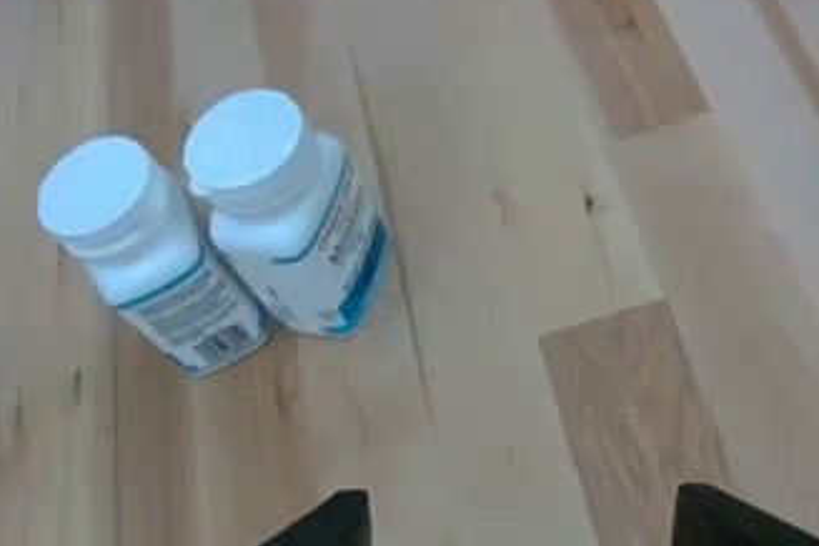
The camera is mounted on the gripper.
Tell me how long the white bottle at [113, 204] is, end to end. Give it in cm. Reply in plain English. Somewhere around 8.9 centimetres.
The white bottle at [113, 204] — how wide is it in reality in cm? Reply in plain English. Approximately 3.8 centimetres.
